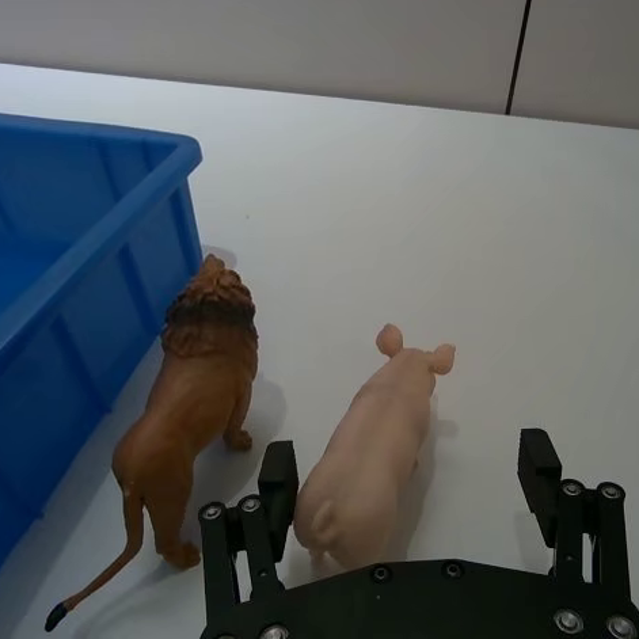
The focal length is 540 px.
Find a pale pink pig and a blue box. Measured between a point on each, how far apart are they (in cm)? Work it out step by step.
Pale pink pig: pixel (347, 497), depth ≈ 16.6 cm
Blue box: pixel (52, 353), depth ≈ 18.3 cm
Offset across the image ≈ 11.2 cm
Depth offset = 18.3 - 16.6 = 1.7 cm
Distance = sqrt(offset across the image^2 + depth offset^2) = sqrt(11.2^2 + 1.7^2) = 11.3 cm
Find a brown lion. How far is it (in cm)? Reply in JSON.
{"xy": [202, 387], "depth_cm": 17.8}
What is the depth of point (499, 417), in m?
0.239
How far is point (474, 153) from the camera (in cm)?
42.6
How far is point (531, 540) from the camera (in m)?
0.197
